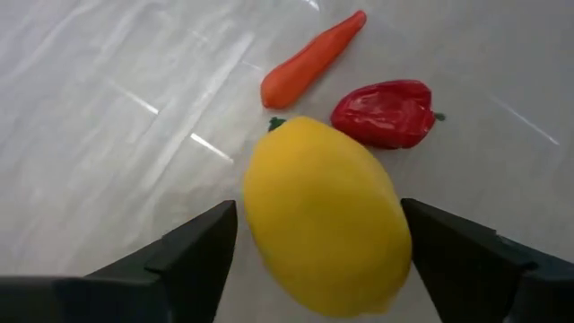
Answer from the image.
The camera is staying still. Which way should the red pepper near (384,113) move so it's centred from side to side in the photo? Left.
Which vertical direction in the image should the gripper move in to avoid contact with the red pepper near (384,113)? Down.
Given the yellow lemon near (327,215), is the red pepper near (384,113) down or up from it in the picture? Up.
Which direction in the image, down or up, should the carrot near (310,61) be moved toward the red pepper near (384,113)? Down.
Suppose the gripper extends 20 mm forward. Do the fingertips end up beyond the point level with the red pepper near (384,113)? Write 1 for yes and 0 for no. 1
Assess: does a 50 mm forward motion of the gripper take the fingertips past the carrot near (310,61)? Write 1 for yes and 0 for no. 1
